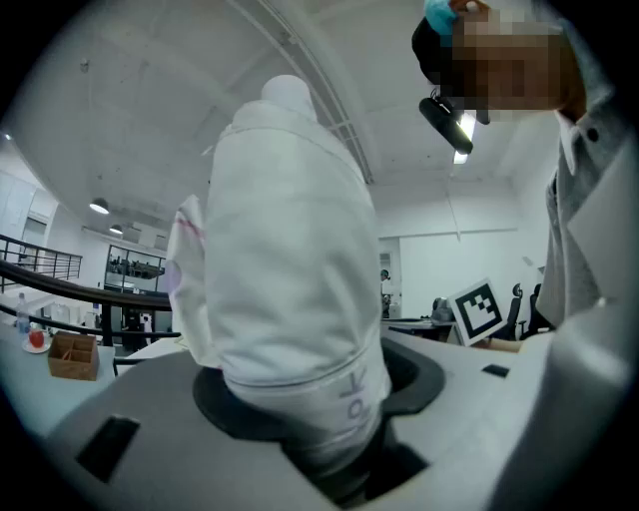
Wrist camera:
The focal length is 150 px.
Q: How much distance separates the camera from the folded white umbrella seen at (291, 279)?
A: 58 mm.
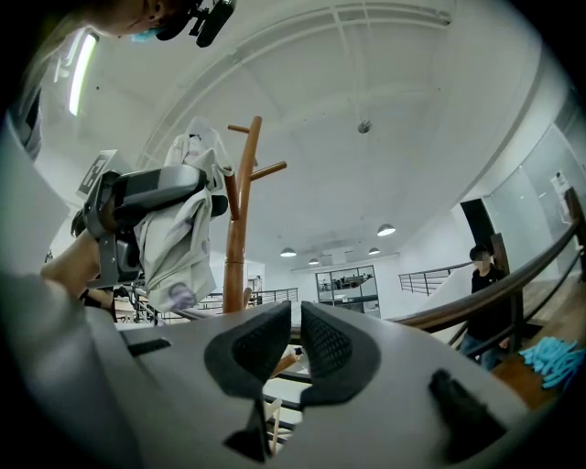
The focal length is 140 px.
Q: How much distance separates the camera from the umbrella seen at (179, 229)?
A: 87 mm.
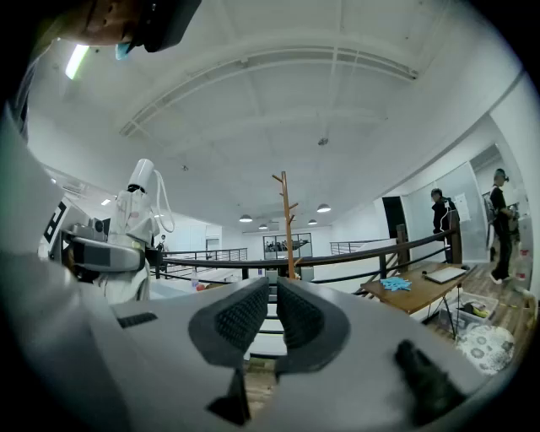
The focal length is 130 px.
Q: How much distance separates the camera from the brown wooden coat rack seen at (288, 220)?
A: 889 mm.
